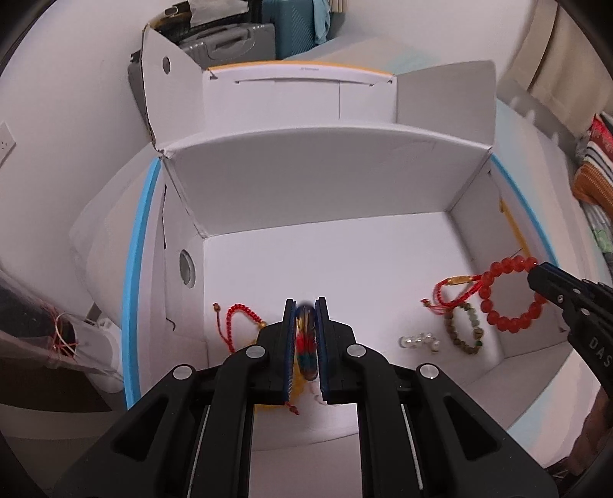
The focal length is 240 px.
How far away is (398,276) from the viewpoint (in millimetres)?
236

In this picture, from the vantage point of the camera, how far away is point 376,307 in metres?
0.219

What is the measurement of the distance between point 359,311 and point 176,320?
16.0 cm

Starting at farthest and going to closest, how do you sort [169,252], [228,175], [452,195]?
[452,195] → [228,175] → [169,252]

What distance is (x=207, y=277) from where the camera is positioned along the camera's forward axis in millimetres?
223

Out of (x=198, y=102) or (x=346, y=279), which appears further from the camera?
(x=198, y=102)

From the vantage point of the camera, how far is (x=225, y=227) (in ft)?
0.778

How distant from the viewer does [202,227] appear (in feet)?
0.743

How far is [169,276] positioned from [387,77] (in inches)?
17.93

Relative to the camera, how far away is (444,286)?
23.2 centimetres

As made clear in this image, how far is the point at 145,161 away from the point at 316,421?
46.5 centimetres

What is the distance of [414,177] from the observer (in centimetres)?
22.0

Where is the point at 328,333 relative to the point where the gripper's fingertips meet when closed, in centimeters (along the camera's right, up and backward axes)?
(0.9, 0.4, 4.7)

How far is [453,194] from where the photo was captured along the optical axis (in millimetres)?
256

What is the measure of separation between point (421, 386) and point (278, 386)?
0.137ft

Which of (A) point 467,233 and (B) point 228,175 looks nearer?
(B) point 228,175

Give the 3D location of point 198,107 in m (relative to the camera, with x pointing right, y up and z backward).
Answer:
(-0.151, 0.205, -0.264)

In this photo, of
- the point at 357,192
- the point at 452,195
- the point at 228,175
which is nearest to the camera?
the point at 228,175

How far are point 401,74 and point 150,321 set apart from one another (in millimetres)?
494

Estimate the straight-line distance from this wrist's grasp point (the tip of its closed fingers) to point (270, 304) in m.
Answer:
0.091

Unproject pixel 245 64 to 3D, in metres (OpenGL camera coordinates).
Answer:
(-0.094, 0.300, -0.281)

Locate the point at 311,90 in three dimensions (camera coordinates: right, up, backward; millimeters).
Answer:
(12, 266, -324)

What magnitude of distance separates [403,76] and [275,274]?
0.406m

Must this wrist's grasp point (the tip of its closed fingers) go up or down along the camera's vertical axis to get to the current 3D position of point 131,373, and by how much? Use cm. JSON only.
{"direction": "down", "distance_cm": 2.2}

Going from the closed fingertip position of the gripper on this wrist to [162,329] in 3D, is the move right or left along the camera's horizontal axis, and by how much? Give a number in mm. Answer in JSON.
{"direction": "left", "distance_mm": 86}

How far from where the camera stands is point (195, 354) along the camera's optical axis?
16.2 cm

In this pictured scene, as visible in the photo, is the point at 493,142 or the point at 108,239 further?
the point at 108,239
